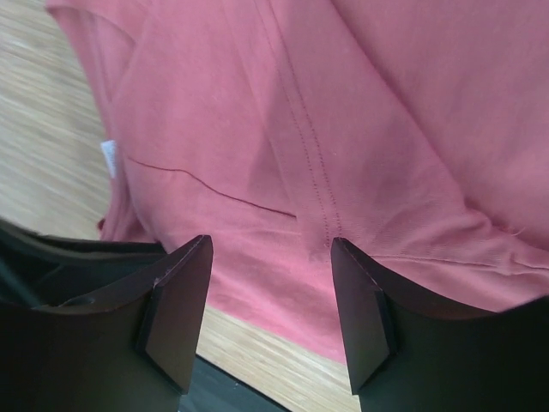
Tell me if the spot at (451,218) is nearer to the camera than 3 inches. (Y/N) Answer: N.
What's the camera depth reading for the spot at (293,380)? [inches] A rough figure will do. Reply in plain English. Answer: The camera is separated from the spot at (293,380) by 10 inches.
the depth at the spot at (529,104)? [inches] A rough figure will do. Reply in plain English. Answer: The spot at (529,104) is at a depth of 5 inches.
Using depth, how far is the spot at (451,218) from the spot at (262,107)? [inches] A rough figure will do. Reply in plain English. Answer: The direct distance between the spot at (451,218) and the spot at (262,107) works out to 4 inches.
